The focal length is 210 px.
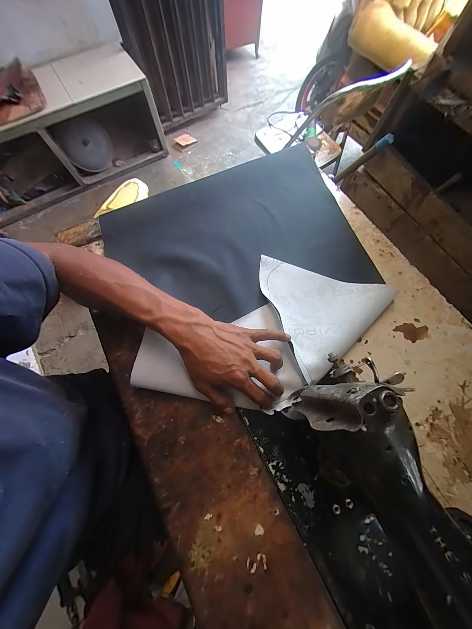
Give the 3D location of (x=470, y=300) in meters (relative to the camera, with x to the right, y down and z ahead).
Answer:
(0.531, -0.033, 0.475)

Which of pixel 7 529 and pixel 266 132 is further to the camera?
pixel 266 132

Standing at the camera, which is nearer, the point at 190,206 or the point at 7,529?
the point at 7,529

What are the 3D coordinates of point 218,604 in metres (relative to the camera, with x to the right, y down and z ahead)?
(-0.022, 0.347, 0.251)

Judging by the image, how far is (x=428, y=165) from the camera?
477 mm

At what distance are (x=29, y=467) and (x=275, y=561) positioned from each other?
0.997ft

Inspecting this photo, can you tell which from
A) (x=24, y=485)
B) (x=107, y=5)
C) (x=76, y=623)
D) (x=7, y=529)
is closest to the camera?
(x=7, y=529)

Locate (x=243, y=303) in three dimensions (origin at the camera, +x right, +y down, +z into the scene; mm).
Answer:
(13, -21, 379)

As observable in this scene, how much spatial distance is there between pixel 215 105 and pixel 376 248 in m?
2.11

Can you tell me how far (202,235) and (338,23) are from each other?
2342 millimetres

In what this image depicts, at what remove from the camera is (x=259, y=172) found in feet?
1.61

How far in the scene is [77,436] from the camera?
11.85 inches

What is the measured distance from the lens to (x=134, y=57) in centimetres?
105.7

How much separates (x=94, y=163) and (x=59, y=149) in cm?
16.7

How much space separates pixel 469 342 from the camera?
0.36m

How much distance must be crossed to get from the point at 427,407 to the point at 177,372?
1.282ft

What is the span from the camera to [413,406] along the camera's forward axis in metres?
0.33

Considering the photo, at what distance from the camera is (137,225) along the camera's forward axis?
1.404ft

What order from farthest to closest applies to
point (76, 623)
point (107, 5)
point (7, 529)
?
point (107, 5) > point (76, 623) > point (7, 529)

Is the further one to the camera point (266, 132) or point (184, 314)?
point (266, 132)

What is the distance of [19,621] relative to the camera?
0.17m

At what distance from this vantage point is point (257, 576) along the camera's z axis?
10.23 inches

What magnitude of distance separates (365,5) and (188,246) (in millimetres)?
1520
